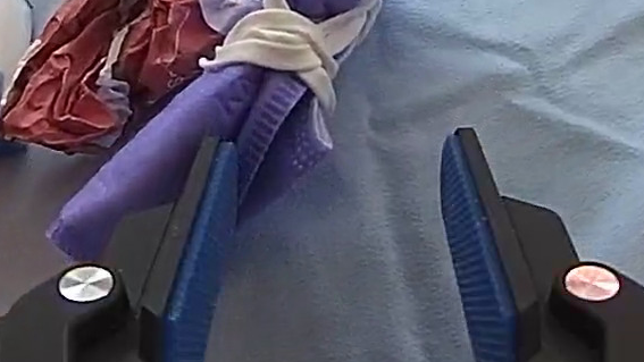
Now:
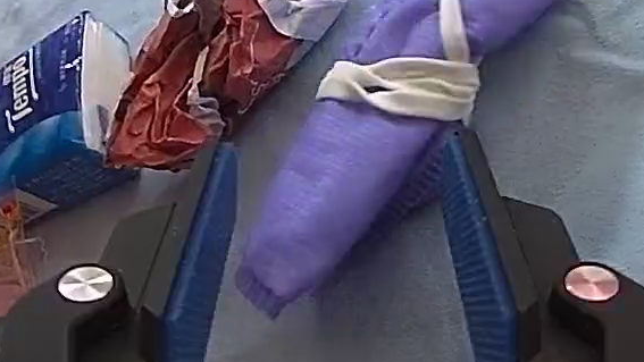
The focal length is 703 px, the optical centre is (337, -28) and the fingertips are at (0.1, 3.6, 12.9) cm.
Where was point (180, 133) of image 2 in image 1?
[83, 114]
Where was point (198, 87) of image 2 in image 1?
[111, 68]
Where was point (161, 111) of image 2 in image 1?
[67, 87]
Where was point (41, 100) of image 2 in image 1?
out of view
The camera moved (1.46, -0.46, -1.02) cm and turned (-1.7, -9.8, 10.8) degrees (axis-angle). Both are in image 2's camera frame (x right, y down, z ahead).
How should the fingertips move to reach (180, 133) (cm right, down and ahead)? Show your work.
Match in image 1: (83, 114)
Lens distortion: too large to triangulate
Depth: about 17.2 cm
Right of the camera: about -4.0 cm
Down from the camera: about 4.1 cm
Offset = (right, down, depth) - fingertips = (-4.0, 4.1, 17.2) - (0.1, 3.6, 12.9) = (-4.1, 0.5, 4.3) cm
Would closing now pinch that exact spot? no
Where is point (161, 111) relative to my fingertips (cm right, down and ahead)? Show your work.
Match in image 1: (67, 87)
Lens distortion: too large to triangulate
Depth: about 17.5 cm
Right of the camera: about -4.5 cm
Down from the camera: about 3.6 cm
Offset = (right, down, depth) - fingertips = (-4.5, 3.6, 17.5) - (0.1, 3.6, 12.9) = (-4.6, 0.0, 4.6) cm
Would closing now pinch that exact spot? no
